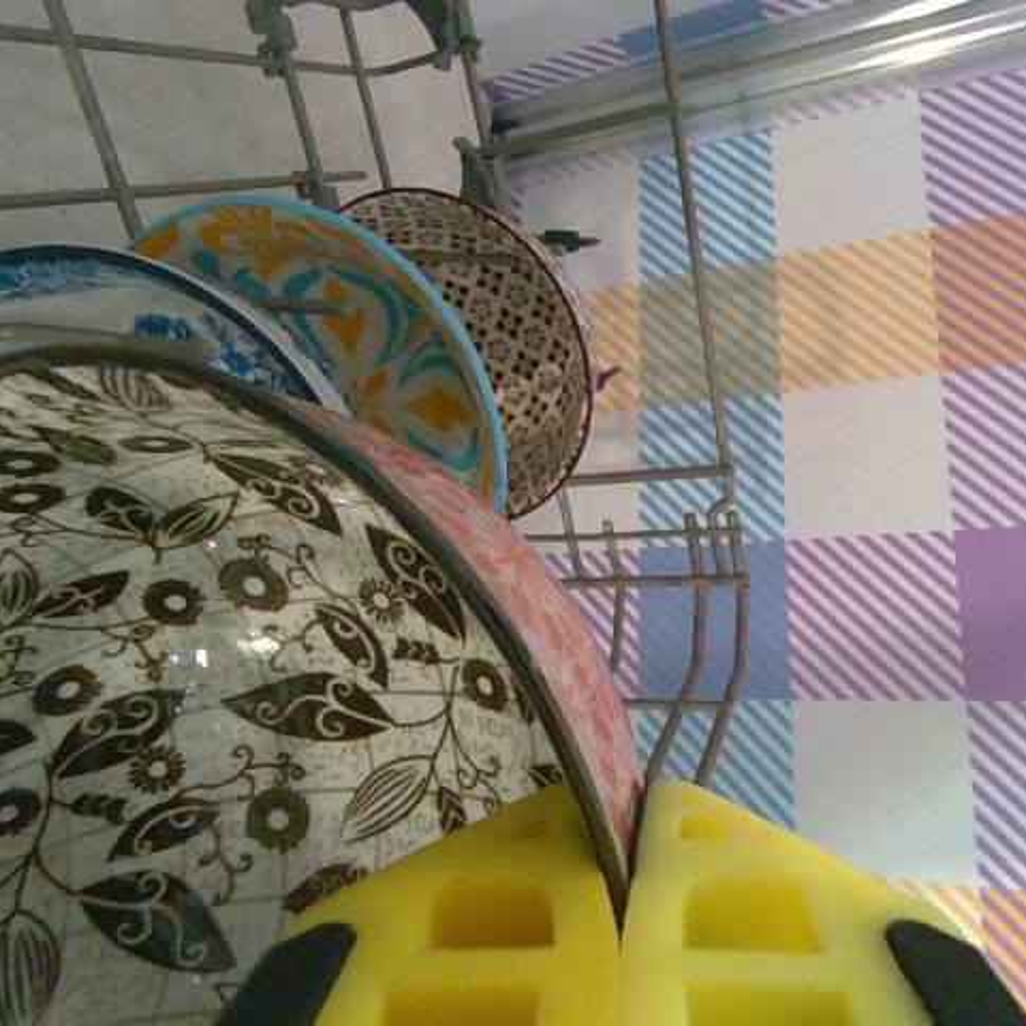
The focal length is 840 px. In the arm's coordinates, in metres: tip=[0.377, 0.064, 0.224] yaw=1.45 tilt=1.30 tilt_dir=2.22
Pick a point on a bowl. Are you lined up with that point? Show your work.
Bowl: at (187, 706)
Going straight down, the gripper lands at: (16, 815)
Gap right in the picture ≈ 0.016 m
Gap up in the picture ≈ 0.017 m
Picture right, in the arm's axes = (cos(yaw), sin(yaw)) = (cos(1.45), sin(1.45)) = (0.121, 0.993)
Picture up, in the arm's axes = (-sin(yaw), cos(yaw)) = (-0.993, 0.121)
Move = gap right × picture right + gap up × picture up = 0.016 × (0.121, 0.993) + 0.017 × (-0.993, 0.121) = (-0.015, 0.018) m
Goal = tip + move = (0.377, 0.064) + (-0.015, 0.018) = (0.362, 0.082) m
Distance to move = √((-0.015)² + 0.018²) = 0.023 m
Lined up (within 0.02 m)? 0.023 ≥ 0.02, so no
